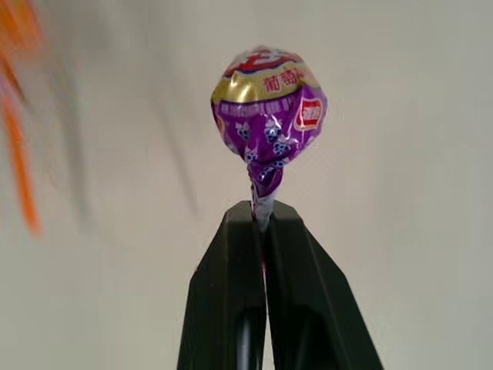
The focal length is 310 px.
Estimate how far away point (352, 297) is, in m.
0.065
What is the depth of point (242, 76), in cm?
7.5
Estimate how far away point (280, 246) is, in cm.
7.3
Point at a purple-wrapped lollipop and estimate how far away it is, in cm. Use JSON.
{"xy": [269, 103], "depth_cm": 7.3}
